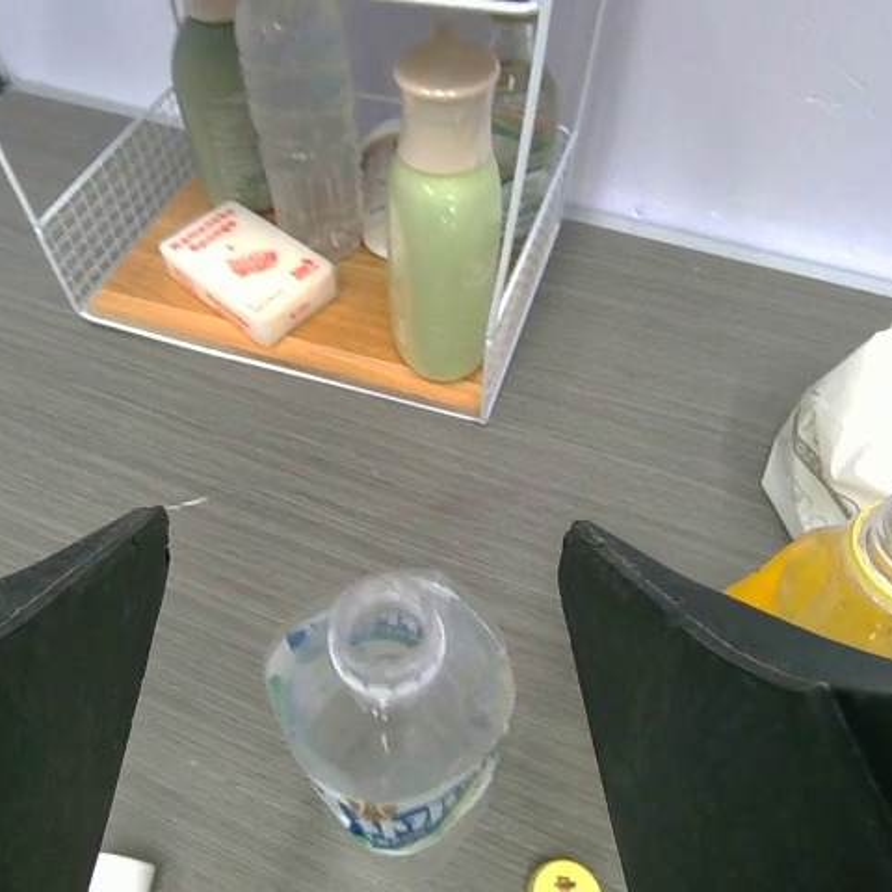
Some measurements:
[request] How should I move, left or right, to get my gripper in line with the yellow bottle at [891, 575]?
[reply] right
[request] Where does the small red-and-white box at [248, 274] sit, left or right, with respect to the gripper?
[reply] left
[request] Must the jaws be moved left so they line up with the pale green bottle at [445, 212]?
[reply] no
